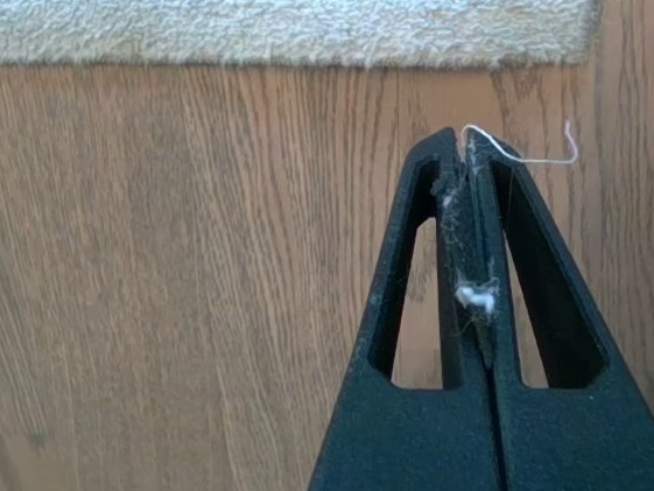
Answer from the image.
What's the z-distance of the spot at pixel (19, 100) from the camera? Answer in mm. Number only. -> 468
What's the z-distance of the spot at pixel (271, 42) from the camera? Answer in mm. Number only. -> 414
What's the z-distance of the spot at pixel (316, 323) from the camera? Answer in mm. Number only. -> 518
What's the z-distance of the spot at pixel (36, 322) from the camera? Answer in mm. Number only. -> 547
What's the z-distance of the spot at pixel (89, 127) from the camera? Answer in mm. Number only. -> 470
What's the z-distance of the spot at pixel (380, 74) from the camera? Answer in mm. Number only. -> 432
